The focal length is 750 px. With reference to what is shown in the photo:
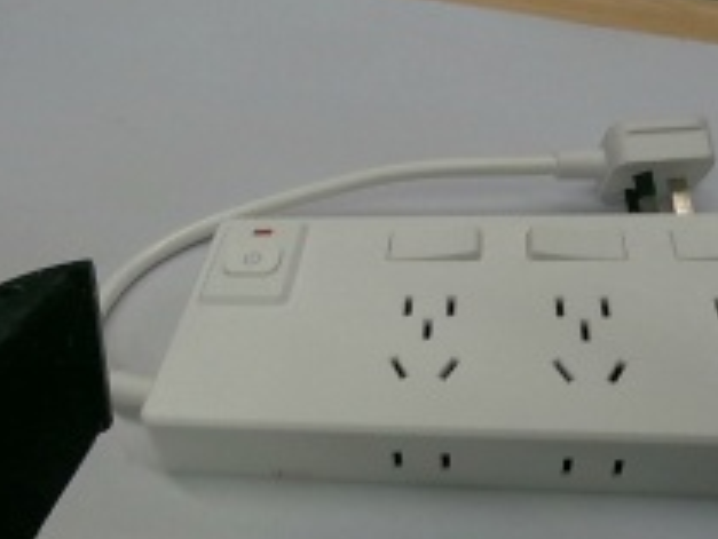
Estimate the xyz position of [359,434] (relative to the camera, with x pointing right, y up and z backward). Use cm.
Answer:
(0.0, -4.2, -19.4)

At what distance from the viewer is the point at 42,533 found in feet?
0.688

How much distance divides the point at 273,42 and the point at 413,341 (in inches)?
10.22

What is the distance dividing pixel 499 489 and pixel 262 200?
0.143 metres

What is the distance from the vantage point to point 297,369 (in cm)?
20.9

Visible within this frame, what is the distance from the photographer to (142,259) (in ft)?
0.928

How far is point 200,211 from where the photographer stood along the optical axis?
30.9 centimetres

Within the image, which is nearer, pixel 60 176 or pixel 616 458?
pixel 616 458

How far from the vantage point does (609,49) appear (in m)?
0.363

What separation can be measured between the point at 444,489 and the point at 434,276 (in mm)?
62

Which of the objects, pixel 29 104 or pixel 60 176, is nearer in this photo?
pixel 60 176

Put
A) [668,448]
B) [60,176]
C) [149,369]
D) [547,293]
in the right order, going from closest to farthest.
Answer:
[668,448], [547,293], [149,369], [60,176]

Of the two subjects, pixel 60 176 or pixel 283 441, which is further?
pixel 60 176

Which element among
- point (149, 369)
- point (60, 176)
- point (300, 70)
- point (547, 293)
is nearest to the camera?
point (547, 293)

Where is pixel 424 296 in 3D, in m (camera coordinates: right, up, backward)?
(0.019, -0.008, -0.222)

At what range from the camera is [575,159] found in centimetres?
26.3

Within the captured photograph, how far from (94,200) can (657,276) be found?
231mm

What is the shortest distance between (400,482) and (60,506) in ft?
0.316

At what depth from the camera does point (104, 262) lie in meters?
0.292

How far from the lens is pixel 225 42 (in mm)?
425

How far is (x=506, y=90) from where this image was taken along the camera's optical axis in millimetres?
346

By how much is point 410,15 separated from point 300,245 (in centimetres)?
22.6

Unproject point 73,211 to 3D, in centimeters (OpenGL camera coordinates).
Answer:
(-12.1, 2.5, -32.1)
